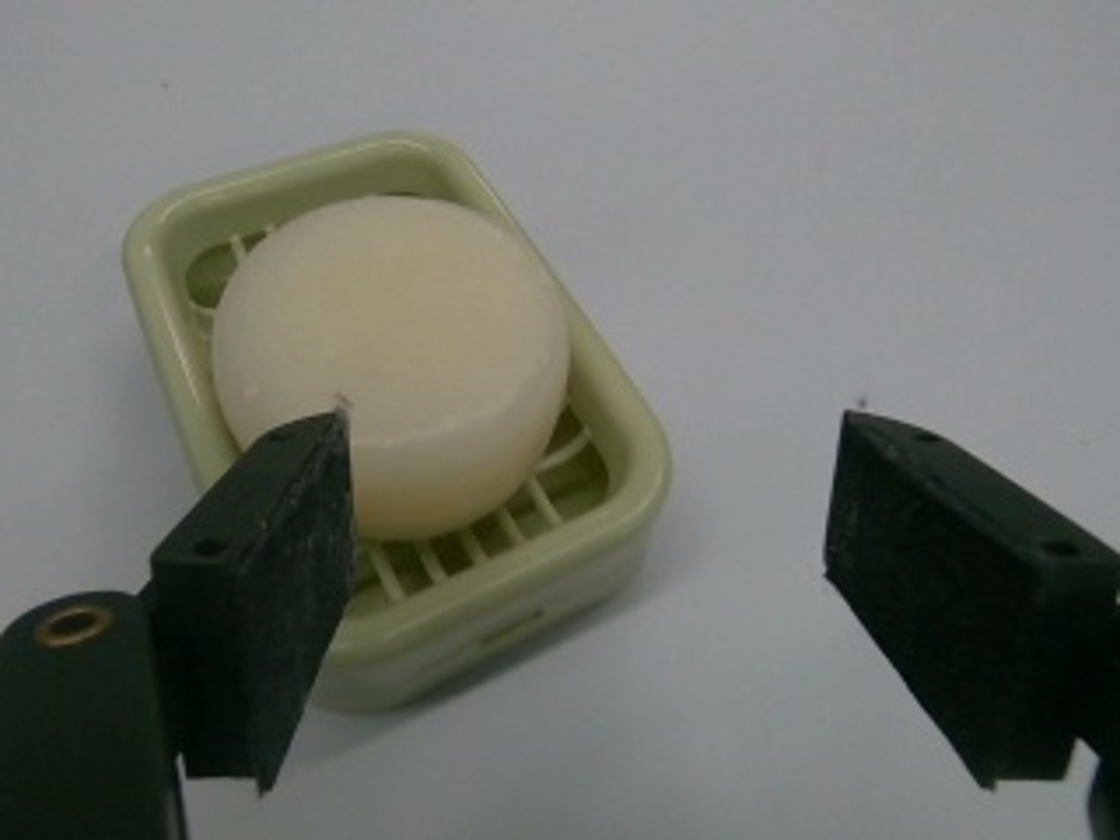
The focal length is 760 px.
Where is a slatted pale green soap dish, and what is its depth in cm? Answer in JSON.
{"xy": [467, 589], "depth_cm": 13.1}
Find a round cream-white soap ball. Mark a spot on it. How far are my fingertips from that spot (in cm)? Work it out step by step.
Where the fingertips would meet: pixel (576, 470), depth ≈ 11.4 cm
Round cream-white soap ball: pixel (390, 306), depth ≈ 14.2 cm
Ahead = object depth − fingertip depth = 14.2 − 11.4 = 2.8 cm
Right of the fingertips ≈ -3.2 cm
Down from the fingertips ≈ -2.9 cm
Distance = √(ahead² + right² + down²) = √(2.8² + (-3.2)² + (-2.9)²) = 5.1 cm
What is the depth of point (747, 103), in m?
0.260
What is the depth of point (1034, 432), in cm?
19.5
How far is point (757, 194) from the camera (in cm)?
23.6
